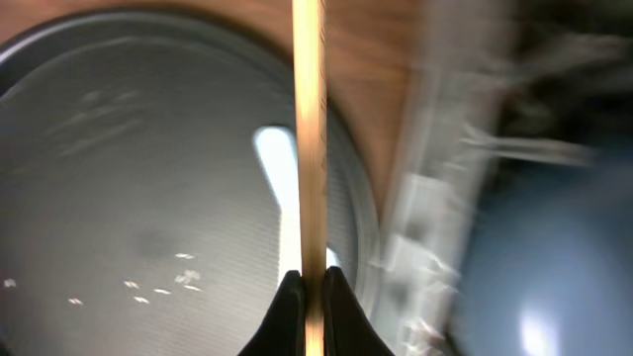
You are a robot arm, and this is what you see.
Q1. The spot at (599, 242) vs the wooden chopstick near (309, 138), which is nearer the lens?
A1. The wooden chopstick near (309, 138).

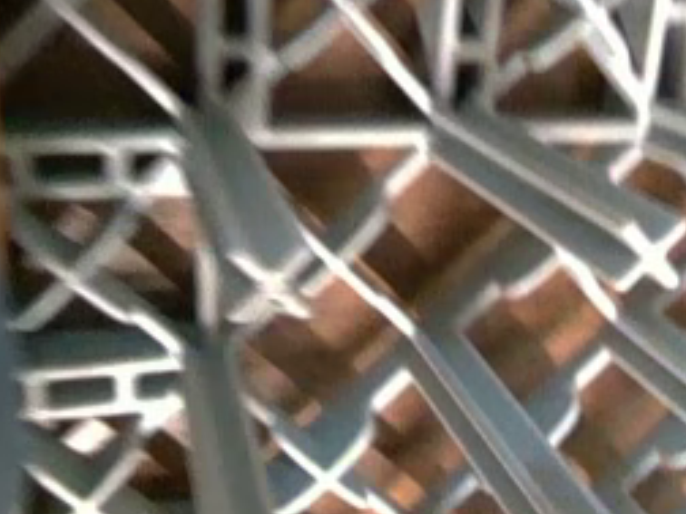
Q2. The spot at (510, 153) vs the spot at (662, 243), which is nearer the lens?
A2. The spot at (662, 243).

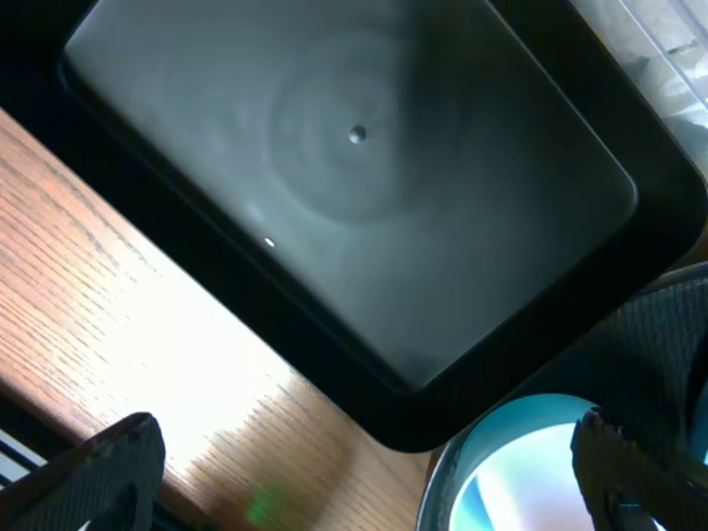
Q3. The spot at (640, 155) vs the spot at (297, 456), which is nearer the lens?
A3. The spot at (640, 155).

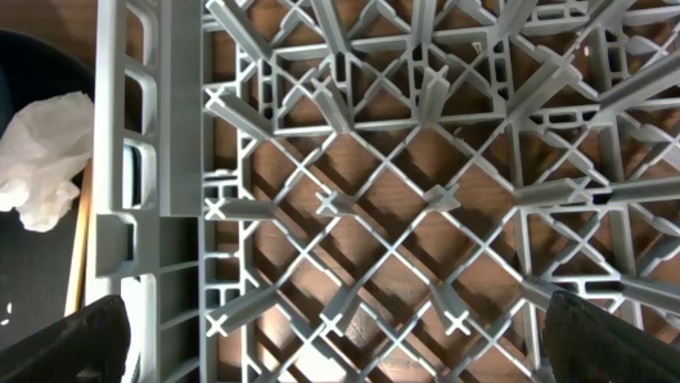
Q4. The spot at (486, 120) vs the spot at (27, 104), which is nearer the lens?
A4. The spot at (486, 120).

